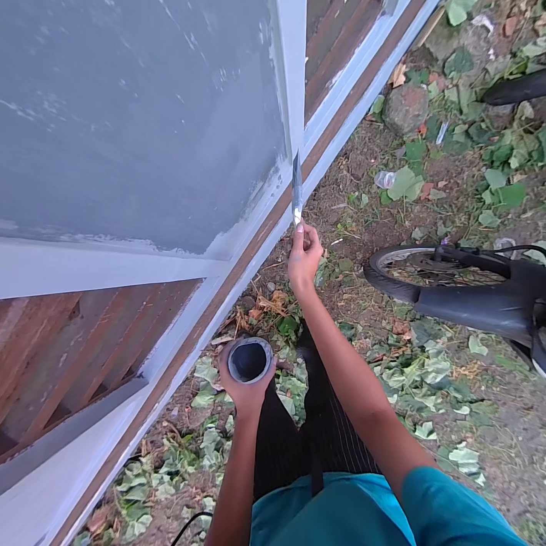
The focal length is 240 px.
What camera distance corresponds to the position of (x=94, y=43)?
14.4 cm

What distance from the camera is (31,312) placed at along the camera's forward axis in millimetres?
249

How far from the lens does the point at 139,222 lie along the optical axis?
271 millimetres

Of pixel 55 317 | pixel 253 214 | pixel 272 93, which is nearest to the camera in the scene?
pixel 55 317

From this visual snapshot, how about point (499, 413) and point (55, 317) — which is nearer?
point (55, 317)

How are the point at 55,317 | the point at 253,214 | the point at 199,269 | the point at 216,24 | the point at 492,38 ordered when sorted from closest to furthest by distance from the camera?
the point at 216,24
the point at 55,317
the point at 199,269
the point at 253,214
the point at 492,38

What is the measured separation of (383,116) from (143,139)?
129.8 centimetres

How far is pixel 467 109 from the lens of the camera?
1.148 meters

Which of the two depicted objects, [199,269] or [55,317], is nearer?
[55,317]

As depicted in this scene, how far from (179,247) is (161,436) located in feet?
4.864

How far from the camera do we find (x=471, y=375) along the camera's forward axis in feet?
3.905

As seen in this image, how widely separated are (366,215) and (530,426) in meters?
1.333

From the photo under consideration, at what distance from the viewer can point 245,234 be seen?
0.631 m

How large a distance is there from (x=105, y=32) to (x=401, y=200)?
1.341m

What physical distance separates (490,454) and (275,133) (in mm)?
1779

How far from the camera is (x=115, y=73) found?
0.162 metres

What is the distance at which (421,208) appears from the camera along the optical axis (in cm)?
121.9

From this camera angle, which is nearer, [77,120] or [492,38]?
[77,120]

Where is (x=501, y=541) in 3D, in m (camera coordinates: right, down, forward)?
(0.178, 0.209, 0.184)

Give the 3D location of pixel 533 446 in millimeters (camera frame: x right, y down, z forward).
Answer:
(1305, 869, 1187)

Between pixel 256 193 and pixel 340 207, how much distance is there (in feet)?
2.543

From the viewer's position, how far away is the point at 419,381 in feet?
3.937

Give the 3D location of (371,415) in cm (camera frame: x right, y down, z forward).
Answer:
(14.5, 20.9, 34.7)
